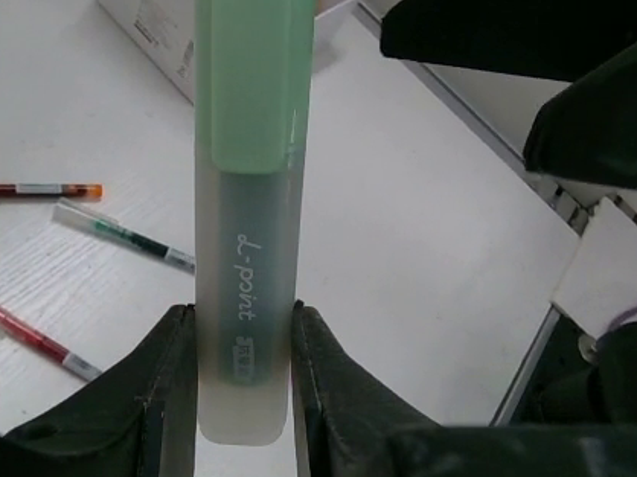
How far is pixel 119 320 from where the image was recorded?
0.389 m

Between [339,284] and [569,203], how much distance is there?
0.353 meters

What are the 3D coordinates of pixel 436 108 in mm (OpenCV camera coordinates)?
(124, -137, 647)

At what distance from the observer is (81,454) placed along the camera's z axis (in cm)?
5.0

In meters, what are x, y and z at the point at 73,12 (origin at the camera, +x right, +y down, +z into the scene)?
(-0.204, -0.188, 0.484)

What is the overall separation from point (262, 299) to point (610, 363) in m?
0.378

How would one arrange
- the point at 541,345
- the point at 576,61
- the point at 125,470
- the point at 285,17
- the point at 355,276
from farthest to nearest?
the point at 541,345 → the point at 355,276 → the point at 576,61 → the point at 285,17 → the point at 125,470

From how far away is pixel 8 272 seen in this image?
0.369 m

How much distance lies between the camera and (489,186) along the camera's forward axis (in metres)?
0.629

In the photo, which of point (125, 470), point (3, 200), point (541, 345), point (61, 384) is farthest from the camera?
point (541, 345)

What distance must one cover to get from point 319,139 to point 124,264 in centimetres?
22.3

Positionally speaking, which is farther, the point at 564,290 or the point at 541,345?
the point at 564,290

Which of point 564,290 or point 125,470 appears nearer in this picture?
point 125,470

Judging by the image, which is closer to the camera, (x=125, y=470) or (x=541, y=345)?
(x=125, y=470)

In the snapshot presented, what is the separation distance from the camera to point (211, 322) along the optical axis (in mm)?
134

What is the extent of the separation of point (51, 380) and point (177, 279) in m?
0.110

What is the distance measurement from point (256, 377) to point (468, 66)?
0.358 feet

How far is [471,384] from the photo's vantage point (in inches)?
19.79

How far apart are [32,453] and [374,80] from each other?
2.009 feet

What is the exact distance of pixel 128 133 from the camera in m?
0.457

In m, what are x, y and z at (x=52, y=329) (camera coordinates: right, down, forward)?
(-0.169, 0.058, 0.366)

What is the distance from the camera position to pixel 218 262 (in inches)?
5.07

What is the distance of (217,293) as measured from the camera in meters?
0.131
